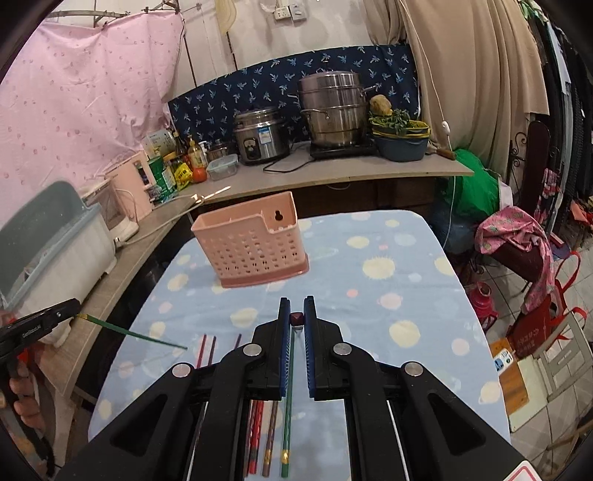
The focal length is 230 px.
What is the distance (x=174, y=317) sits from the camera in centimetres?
40.7

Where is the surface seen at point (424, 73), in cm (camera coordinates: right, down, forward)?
(61.7, -85.7, 74.8)

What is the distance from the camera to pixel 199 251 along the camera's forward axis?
1.944 ft

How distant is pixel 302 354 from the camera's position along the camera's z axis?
30.3cm

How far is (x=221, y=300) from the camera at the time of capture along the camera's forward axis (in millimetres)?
424

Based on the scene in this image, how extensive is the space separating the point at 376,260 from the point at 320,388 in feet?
1.280

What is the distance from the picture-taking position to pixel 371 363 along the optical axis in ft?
0.215

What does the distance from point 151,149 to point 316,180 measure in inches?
37.86

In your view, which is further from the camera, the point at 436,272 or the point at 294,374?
the point at 436,272

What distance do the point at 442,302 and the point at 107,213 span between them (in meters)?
1.023

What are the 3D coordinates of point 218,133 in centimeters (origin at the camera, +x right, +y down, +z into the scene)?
(-47.7, -69.7, 120.1)

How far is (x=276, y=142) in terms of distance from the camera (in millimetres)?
963

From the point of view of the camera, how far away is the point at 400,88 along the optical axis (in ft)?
2.823

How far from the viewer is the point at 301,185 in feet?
2.420

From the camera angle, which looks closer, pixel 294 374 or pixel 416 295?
pixel 294 374

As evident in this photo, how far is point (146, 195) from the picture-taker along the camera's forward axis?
0.753m

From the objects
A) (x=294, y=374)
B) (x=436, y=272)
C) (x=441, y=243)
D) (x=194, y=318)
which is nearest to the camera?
(x=294, y=374)

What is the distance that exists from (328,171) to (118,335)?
3.255 feet

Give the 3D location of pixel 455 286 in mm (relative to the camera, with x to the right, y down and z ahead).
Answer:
(272, 66, 327)

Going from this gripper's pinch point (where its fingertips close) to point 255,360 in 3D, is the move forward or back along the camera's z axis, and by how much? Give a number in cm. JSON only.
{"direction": "back", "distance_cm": 5.9}

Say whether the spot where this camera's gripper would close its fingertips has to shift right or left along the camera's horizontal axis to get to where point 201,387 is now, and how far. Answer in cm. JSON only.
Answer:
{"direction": "left", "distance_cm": 3.2}

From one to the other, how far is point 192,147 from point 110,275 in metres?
0.859

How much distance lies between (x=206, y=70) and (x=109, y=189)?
974 mm

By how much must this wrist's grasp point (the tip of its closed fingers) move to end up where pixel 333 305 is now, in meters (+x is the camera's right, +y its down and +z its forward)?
(0.056, 0.055, 0.232)

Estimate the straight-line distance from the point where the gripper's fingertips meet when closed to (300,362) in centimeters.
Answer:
20.5

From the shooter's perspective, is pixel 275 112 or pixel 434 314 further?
pixel 275 112

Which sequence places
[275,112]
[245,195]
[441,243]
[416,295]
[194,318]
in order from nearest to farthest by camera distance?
[416,295] → [194,318] → [245,195] → [275,112] → [441,243]
